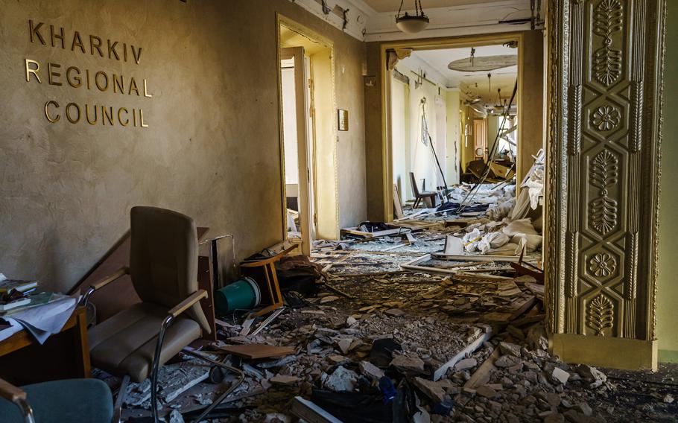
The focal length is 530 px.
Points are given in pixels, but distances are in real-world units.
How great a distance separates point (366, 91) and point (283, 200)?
3619mm

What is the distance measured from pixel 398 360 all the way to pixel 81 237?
221cm

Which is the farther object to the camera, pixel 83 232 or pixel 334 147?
pixel 334 147

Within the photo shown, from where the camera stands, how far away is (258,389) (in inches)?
120

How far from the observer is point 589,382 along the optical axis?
307 cm

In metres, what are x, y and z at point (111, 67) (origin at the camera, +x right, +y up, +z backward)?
(-1.60, 1.01, -3.70)

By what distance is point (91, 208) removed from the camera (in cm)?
355

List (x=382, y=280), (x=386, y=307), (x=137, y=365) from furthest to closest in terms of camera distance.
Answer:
(x=382, y=280), (x=386, y=307), (x=137, y=365)

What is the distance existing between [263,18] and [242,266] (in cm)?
278

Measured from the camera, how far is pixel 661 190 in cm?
316

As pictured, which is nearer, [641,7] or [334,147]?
[641,7]

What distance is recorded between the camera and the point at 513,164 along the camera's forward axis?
15.4 m

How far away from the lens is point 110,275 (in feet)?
9.57

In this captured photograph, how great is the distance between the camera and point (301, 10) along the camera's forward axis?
6.62 meters

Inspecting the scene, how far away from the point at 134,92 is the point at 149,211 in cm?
146

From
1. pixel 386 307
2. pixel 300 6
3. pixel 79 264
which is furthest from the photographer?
pixel 300 6

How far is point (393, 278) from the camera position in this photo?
559 centimetres

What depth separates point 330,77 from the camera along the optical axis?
7.70m

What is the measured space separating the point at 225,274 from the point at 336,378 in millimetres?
2378

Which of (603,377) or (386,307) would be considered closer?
(603,377)

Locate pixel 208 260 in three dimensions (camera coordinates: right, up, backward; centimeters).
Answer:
(-91, -34, -370)

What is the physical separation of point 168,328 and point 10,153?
140 centimetres

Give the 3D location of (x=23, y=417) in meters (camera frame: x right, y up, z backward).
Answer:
(-0.98, -0.64, -1.64)
